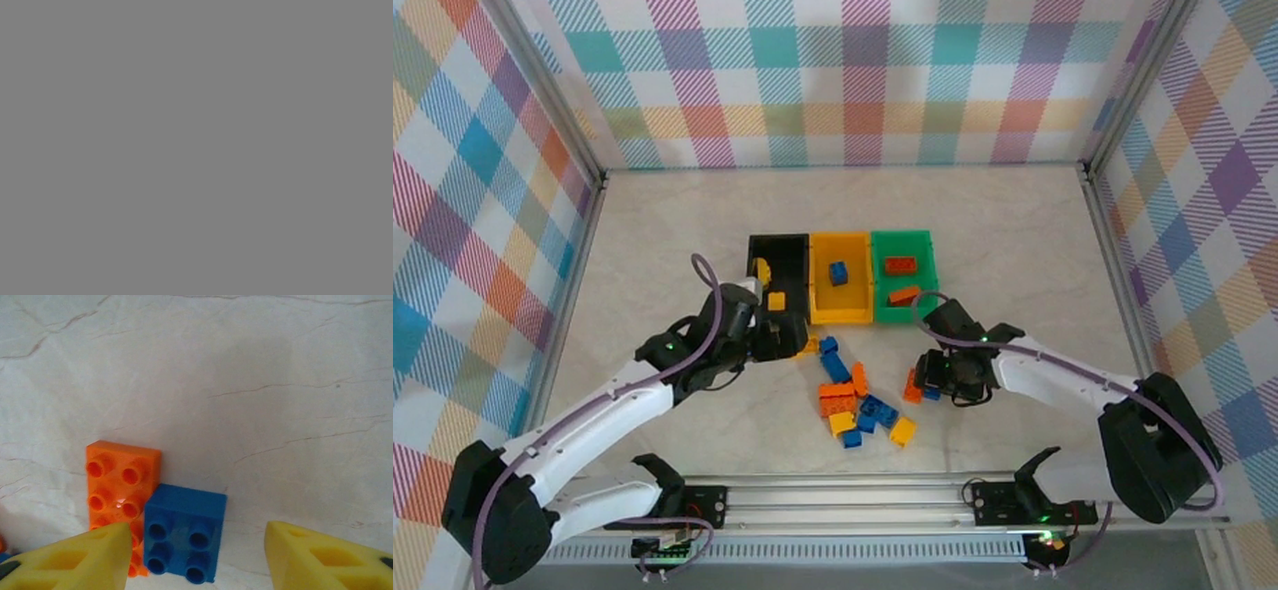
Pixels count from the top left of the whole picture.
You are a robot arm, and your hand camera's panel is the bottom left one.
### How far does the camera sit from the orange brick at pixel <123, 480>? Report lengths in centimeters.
10.0

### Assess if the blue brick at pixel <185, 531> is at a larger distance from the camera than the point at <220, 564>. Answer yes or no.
No

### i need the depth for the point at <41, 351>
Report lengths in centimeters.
10.6

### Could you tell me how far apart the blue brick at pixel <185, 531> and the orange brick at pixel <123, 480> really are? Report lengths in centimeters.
3.2

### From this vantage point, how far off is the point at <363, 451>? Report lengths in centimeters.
9.0

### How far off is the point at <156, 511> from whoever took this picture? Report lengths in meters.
0.095

